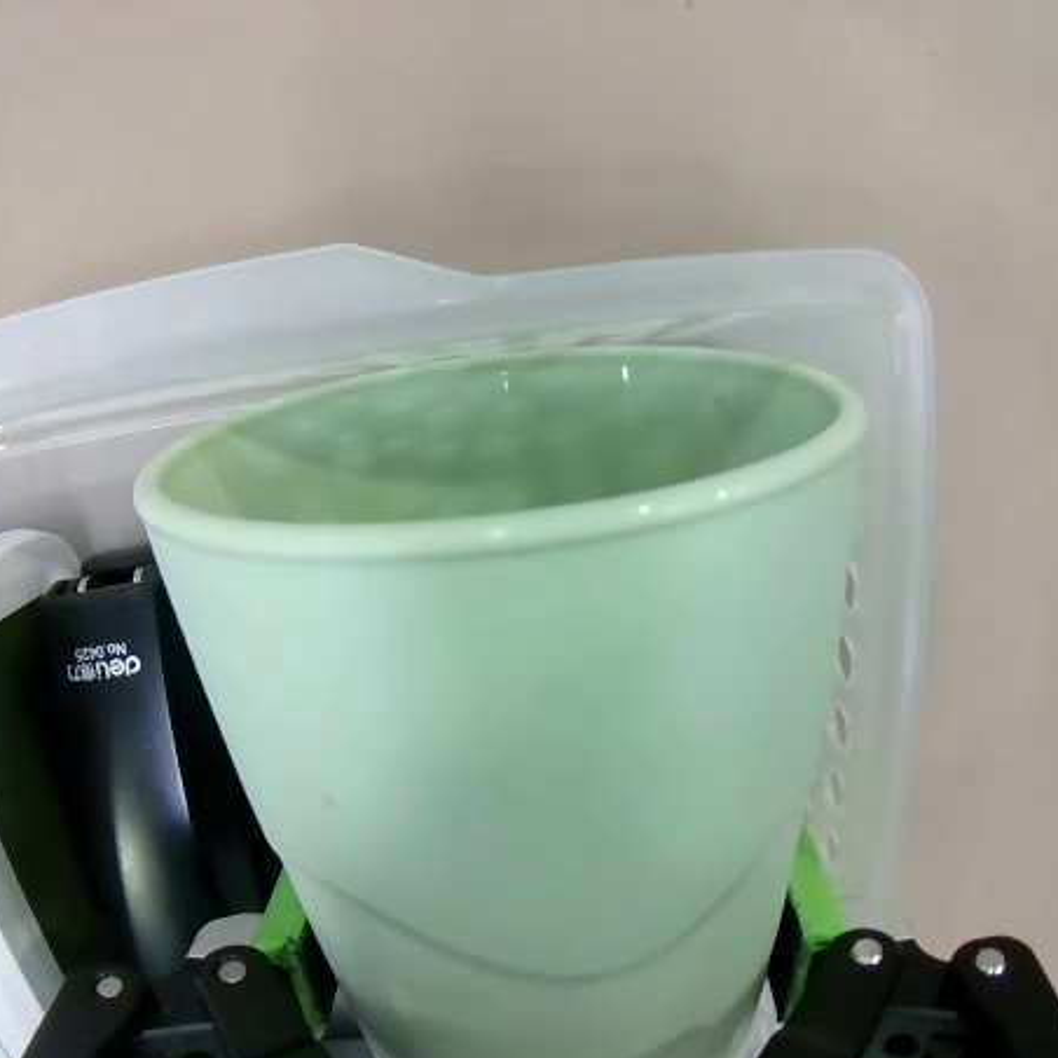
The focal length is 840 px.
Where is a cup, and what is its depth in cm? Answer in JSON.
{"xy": [511, 607], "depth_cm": 6.1}
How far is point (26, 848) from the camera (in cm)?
13.9
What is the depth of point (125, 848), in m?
0.153
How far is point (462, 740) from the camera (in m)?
0.067
